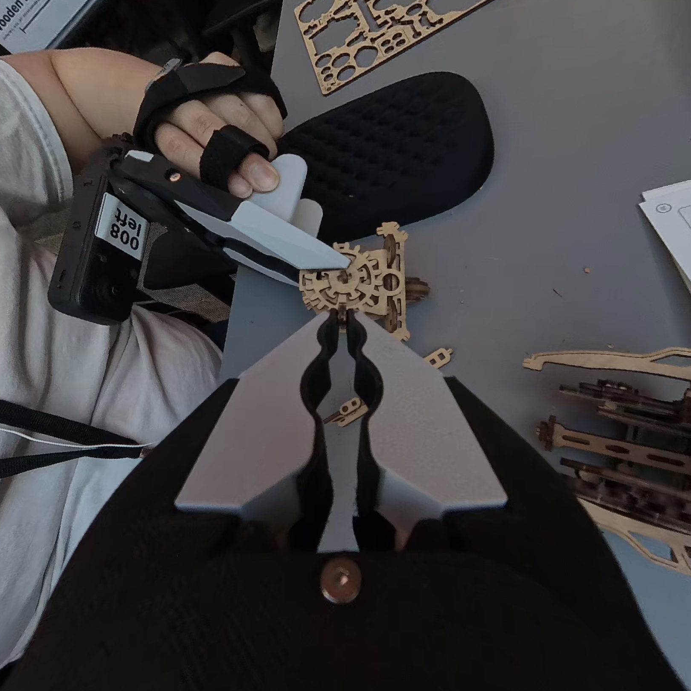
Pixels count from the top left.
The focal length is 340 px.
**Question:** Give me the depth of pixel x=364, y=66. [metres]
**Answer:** 0.318 m.

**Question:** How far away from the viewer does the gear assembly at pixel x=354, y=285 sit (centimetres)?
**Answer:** 18.4 cm.

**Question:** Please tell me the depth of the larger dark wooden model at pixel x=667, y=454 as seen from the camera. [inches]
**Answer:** 5.6 in.

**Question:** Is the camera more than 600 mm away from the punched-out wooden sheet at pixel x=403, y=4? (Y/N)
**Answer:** N.

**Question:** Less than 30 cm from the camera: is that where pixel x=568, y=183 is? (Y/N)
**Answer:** Y.

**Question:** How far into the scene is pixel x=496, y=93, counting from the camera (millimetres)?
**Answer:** 256 mm.

